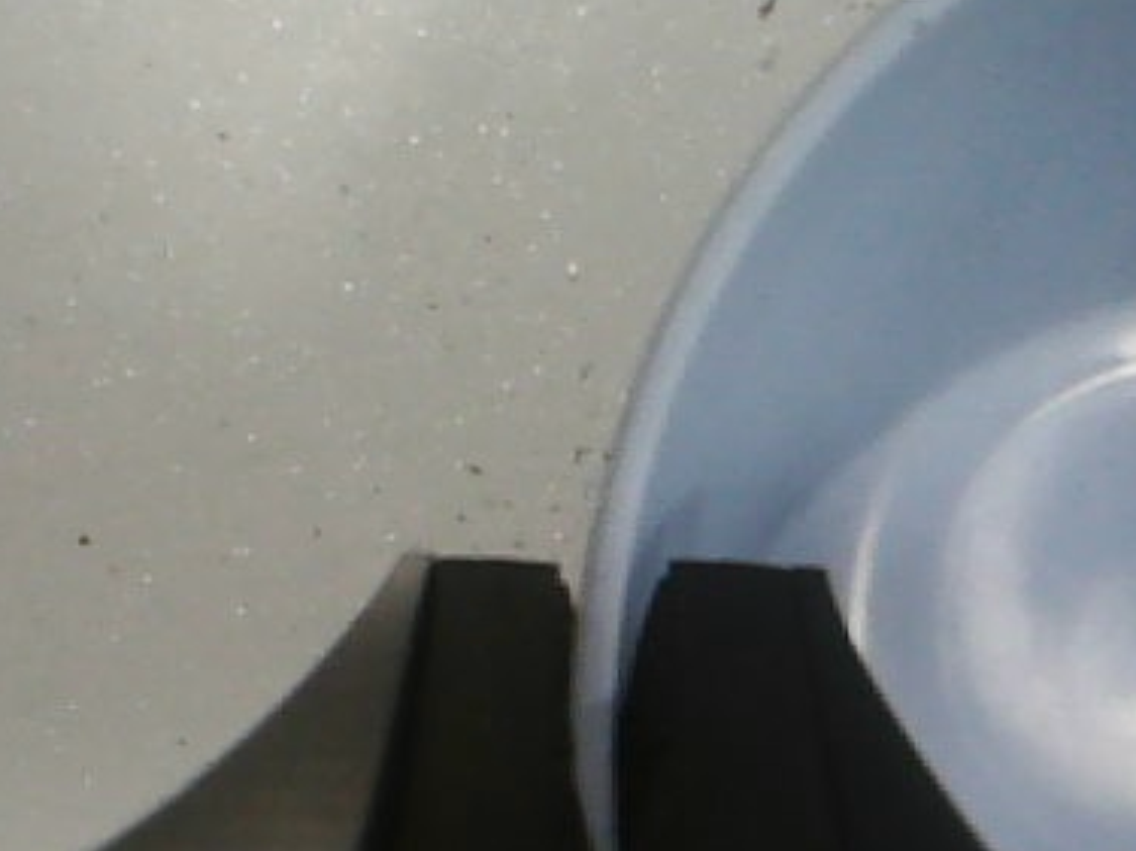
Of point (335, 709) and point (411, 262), point (411, 262) is lower.
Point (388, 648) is 6.5cm above the work surface.
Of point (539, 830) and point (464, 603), point (539, 830) is higher.
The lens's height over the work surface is 16.5cm.
